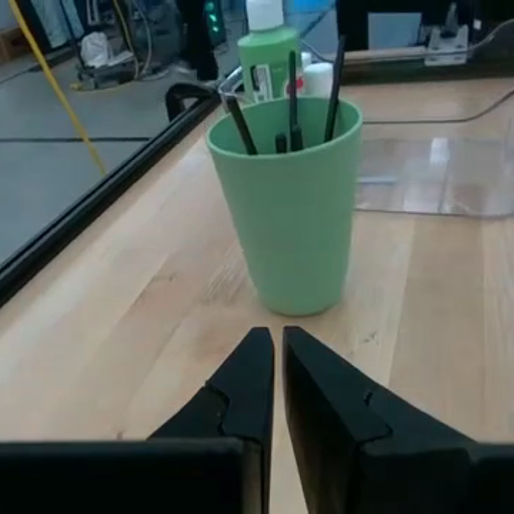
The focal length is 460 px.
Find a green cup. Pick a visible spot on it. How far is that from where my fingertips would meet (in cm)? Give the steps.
Where the fingertips would meet: pixel (272, 343), depth: about 11.0 cm
Green cup: pixel (290, 190), depth: about 23.8 cm
Ahead = object depth - fingertip depth = 23.8 - 11.0 = 12.8 cm
Right of the fingertips: about 2.1 cm
Down from the fingertips: about -5.6 cm
Distance = sqrt(ahead^2 + right^2 + down^2) = sqrt(12.8^2 + 2.1^2 + (-5.6)^2) = 14.1 cm
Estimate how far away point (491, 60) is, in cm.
57.9
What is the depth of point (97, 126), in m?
3.423
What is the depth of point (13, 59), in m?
5.661
